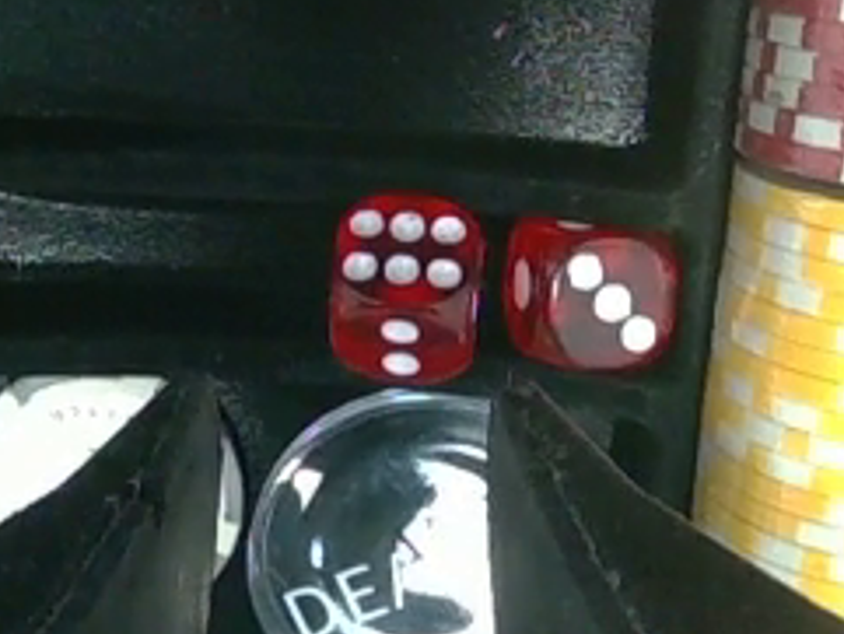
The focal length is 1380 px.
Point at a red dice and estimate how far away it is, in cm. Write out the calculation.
Pixel: (590, 295)
Endpoints: (507, 286), (673, 310)
Span in pixels = sqrt((673 - 507)^2 + (310 - 286)^2) = 168 px
Physical span: about 2.0 cm
Depth = focal length * physical span / span in pixels = 1380 * 2.0 / 168 = 16.4 cm
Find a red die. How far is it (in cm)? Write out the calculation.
Pixel: (411, 250)
Endpoints: (398, 379), (416, 194)
Span in pixels = sqrt((416 - 398)^2 + (379 - 194)^2) = 186 px
Physical span: about 2.3 cm
Depth = focal length * physical span / span in pixels = 1380 * 2.3 / 186 = 17.1 cm
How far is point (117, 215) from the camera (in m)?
0.183
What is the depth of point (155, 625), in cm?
10.1
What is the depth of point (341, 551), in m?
0.191
